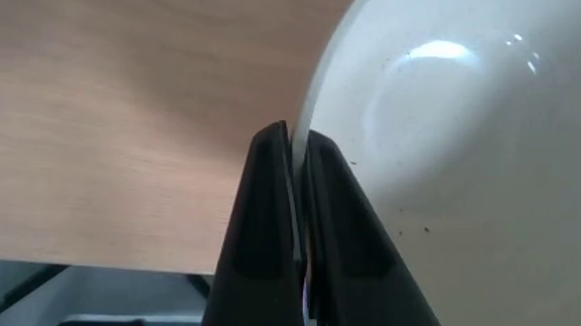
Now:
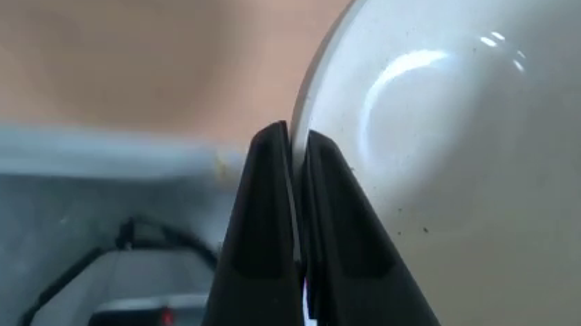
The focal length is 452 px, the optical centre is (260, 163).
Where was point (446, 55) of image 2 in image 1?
moved
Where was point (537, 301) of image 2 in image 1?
out of view
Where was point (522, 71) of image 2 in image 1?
moved
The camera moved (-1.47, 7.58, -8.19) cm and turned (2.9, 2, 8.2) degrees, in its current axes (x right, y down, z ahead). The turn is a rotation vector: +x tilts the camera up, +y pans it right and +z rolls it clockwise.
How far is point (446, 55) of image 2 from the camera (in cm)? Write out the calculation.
In image 1: it moved, so can't triangulate
Estimated depth ≈ 15.2 cm
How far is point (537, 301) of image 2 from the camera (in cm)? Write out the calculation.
In image 1: out of view, so can't triangulate
Estimated depth ≈ 15.2 cm
